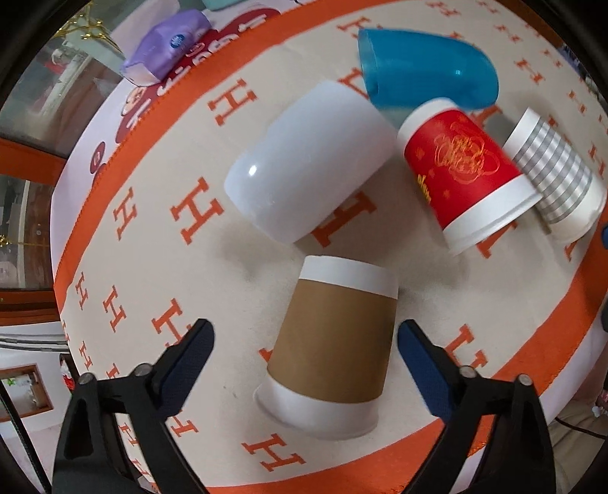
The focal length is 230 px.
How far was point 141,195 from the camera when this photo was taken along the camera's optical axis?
0.204 metres

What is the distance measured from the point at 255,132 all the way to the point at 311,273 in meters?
0.138

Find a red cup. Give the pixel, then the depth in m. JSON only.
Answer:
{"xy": [467, 171], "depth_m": 0.085}

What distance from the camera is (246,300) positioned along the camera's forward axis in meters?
0.168

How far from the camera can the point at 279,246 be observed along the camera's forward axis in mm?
164

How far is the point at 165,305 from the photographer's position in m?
0.187

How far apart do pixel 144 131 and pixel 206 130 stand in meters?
0.118

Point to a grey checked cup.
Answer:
[554, 175]

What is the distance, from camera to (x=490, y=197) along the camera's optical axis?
0.254ft

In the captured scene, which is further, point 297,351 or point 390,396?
point 390,396

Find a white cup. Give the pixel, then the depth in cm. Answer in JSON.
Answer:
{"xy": [307, 163], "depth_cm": 10.9}

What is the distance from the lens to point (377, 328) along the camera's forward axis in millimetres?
99

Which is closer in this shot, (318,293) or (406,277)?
(318,293)

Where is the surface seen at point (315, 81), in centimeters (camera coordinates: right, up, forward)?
(1.1, 15.8, 16.6)

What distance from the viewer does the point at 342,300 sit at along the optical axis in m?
0.098

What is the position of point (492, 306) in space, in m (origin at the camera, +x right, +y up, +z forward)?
(0.137, -0.035, 0.126)

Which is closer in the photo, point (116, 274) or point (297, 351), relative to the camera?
point (297, 351)

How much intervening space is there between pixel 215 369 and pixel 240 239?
112 mm

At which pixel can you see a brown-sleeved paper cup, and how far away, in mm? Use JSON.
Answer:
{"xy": [334, 345], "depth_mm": 94}

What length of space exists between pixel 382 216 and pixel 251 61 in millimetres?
219

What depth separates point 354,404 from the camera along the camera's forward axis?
88 mm

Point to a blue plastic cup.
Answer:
(425, 68)
